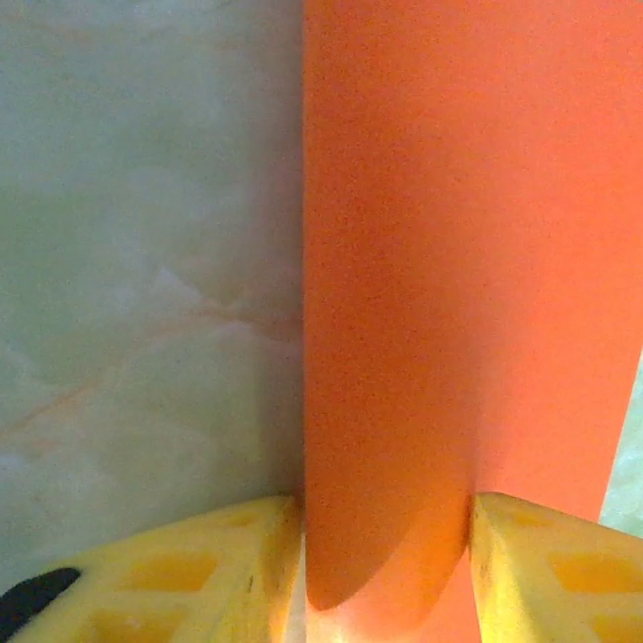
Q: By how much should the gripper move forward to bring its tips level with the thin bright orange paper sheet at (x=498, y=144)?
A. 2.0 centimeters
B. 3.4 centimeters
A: A
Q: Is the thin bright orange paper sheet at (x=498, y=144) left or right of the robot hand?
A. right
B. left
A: A
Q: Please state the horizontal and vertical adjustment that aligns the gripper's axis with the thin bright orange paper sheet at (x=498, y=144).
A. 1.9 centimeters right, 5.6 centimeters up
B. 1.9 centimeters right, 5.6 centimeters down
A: A
